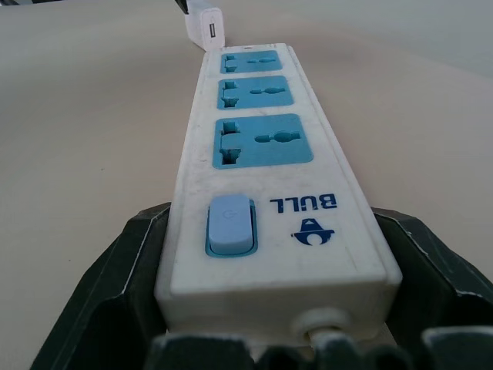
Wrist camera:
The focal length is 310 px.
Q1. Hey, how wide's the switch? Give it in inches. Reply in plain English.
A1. Somewhere near 0.4 inches.

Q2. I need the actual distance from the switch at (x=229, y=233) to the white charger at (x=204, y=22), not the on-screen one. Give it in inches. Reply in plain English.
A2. 9.2 inches or so.

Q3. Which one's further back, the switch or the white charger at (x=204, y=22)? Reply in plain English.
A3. The white charger is deeper.

